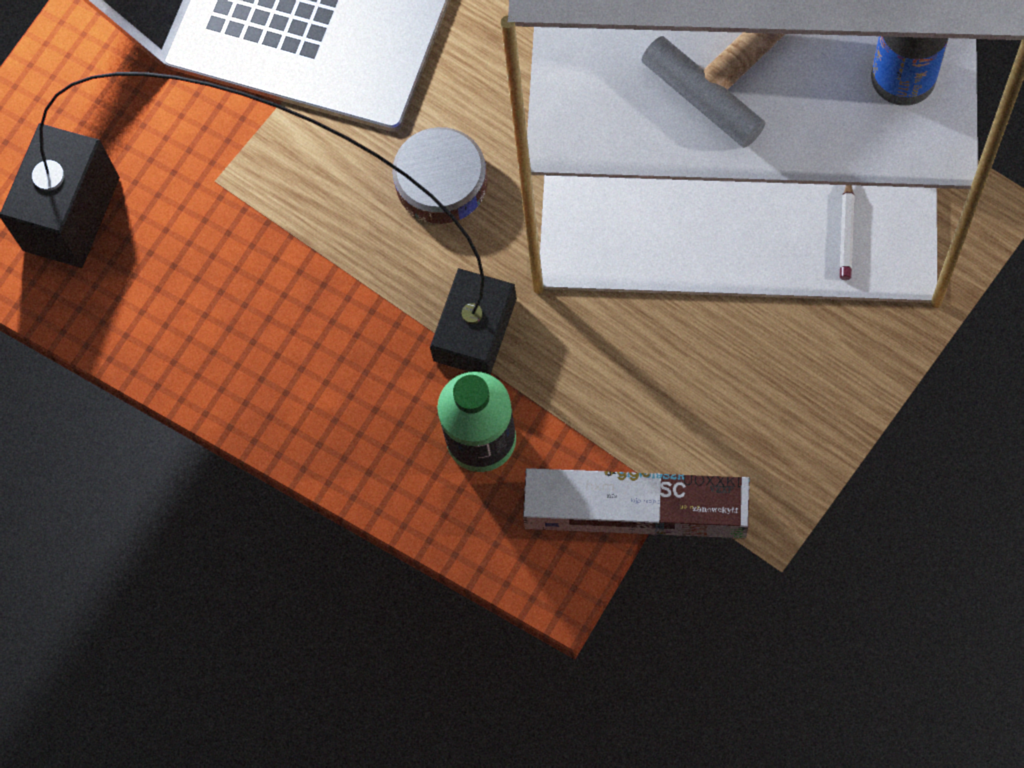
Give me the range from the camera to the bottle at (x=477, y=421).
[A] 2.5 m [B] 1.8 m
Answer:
B
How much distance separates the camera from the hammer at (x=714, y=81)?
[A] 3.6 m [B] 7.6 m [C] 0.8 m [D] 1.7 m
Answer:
D
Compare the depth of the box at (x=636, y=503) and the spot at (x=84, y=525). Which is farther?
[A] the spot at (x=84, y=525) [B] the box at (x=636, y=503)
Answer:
A
